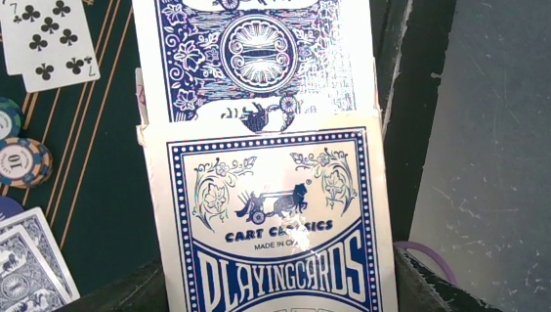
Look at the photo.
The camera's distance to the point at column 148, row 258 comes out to 382 mm.
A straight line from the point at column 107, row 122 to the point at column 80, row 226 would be 95 mm long.
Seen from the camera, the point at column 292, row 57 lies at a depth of 119 mm.
